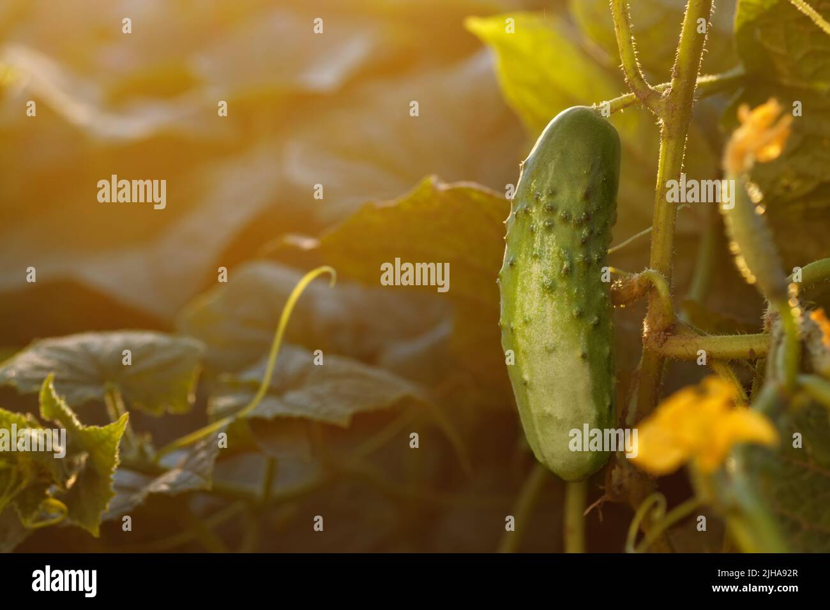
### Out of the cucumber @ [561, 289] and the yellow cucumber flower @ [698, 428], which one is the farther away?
The cucumber.

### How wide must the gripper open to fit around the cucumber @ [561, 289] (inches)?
About 1.3 inches.

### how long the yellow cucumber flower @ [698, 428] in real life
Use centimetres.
About 3.3 centimetres.

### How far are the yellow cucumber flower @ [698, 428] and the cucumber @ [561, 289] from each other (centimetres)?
About 9.8 centimetres.

